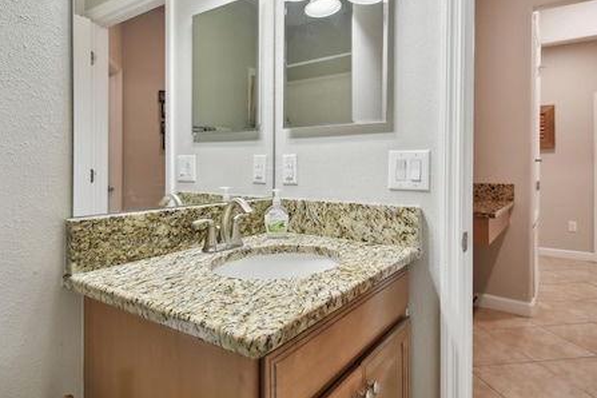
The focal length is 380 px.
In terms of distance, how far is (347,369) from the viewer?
903 mm

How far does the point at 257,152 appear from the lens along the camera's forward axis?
1.51 meters

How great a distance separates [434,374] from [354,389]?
48 centimetres

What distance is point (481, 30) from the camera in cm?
310

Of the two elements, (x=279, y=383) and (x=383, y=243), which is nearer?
(x=279, y=383)

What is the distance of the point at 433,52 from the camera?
118cm

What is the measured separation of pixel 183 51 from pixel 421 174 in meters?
0.87

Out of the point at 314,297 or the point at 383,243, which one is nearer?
the point at 314,297

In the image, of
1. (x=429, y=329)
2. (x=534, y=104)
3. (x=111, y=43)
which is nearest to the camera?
(x=111, y=43)

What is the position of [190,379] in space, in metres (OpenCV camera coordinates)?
(-0.20, 0.32, 0.71)

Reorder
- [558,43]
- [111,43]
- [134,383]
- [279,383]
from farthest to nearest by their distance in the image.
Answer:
1. [558,43]
2. [111,43]
3. [134,383]
4. [279,383]

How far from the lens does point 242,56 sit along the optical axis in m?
1.51

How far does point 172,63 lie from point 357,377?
1.04 m

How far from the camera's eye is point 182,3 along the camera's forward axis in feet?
3.94

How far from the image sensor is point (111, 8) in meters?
0.95

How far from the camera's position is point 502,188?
10.2 feet

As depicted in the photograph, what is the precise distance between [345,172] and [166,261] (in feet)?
2.20

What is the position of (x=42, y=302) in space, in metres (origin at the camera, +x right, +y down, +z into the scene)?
(-0.55, 0.22, 0.81)

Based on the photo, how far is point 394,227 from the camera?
4.08 ft

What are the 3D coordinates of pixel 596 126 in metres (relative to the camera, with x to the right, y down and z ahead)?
(3.35, -0.84, 4.48)

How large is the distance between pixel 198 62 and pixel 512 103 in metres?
2.63

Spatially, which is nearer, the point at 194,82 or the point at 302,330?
the point at 302,330

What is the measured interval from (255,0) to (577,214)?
4.77 m
